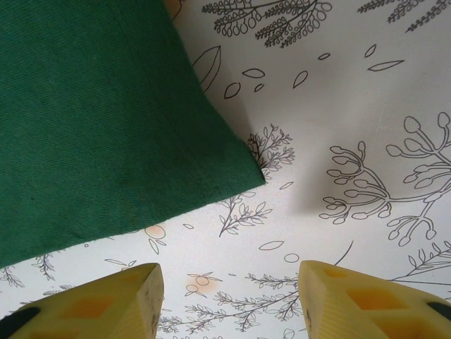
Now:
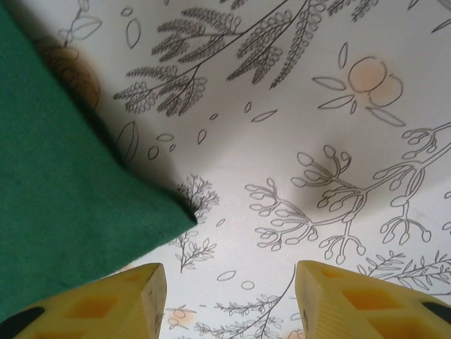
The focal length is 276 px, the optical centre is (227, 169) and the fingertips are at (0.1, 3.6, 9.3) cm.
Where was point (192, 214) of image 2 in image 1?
[260, 170]
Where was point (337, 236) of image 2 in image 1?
[412, 216]
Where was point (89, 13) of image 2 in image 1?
out of view
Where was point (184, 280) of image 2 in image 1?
[220, 245]
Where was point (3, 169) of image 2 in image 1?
[26, 83]
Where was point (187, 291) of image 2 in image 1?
[220, 257]
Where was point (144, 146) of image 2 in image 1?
[223, 80]
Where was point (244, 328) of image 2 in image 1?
[270, 302]
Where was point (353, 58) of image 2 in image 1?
out of view
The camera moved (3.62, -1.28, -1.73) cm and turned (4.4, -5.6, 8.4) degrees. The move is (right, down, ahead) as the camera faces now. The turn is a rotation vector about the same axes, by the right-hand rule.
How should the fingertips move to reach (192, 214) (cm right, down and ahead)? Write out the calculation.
Same point in image 1: (260, 170)
Lens distortion: small
Without the rotation = (260, 170) rotated by (-4.4, 5.6, -8.4) degrees = (289, 184)
Parallax in x = 289 - 192 = 97 px
Pixels from centre = 289 - 227 = 62 px
Depth = (focal length · move right - pixels from centre · move ahead) / parallax = (276 · 3.62 - 62 · (-1.73)) / 97 = (999.12 - (-107.26)) / 97 = 1106.38 / 97 = 11.4 cm
Right of the camera = (x - centre x) · depth / focal length = (192 - 227) · 11.4 / 276 = -1.4 cm
Down from the camera = (y - centre y) · depth / focal length = (214 - 169) · 11.4 / 276 = 1.9 cm
Offset = (right, down, depth) - fingertips = (-1.4, 1.9, 11.4) - (0.1, 3.6, 9.3) = (-1.5, -1.7, 2.1) cm
Between the fingers? no
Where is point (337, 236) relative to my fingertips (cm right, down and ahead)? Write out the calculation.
Same point in image 1: (412, 216)
Lens distortion: small
Without the rotation = (412, 216) rotated by (-4.4, 5.6, -8.4) degrees = (464, 210)
Parallax in x = 464 - 337 = 127 px
Pixels from centre = 464 - 227 = 237 px
Depth = (focal length · move right - pixels from centre · move ahead) / parallax = (276 · 3.62 - 237 · (-1.73)) / 127 = (999.12 - (-410.01)) / 127 = 1409.13 / 127 = 11.1 cm
Right of the camera = (x - centre x) · depth / focal length = (337 - 227) · 11.1 / 276 = 4.4 cm
Down from the camera = (y - centre y) · depth / focal length = (236 - 169) · 11.1 / 276 = 2.7 cm
Offset = (right, down, depth) - fingertips = (4.4, 2.7, 11.1) - (0.1, 3.6, 9.3) = (4.3, -0.9, 1.8) cm
Between the fingers? no
